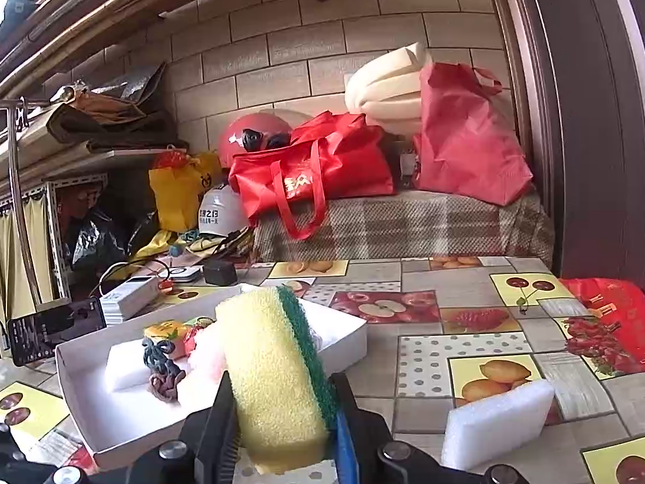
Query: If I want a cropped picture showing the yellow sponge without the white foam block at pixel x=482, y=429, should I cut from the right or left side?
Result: right
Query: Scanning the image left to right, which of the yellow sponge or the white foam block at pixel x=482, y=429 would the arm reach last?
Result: the white foam block
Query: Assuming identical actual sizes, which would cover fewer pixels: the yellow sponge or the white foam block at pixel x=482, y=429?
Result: the white foam block
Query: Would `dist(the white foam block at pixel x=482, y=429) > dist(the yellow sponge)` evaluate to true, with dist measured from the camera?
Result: yes
